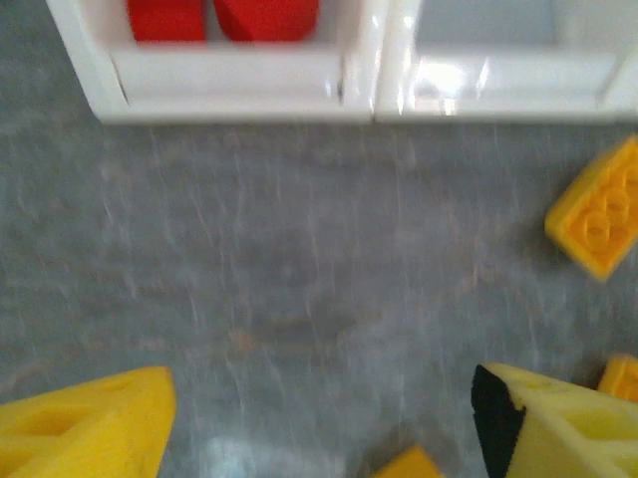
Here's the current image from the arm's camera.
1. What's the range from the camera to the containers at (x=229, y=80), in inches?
About 6.3 in from the camera.
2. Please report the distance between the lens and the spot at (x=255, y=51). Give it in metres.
Close to 0.154 m.
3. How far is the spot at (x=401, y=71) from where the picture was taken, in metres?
Approximately 0.162 m.
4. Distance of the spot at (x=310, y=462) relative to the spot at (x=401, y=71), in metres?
I'd say 0.183 m.
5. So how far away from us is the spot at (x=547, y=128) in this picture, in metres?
I'd say 0.212 m.
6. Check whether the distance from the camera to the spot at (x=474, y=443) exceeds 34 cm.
No.
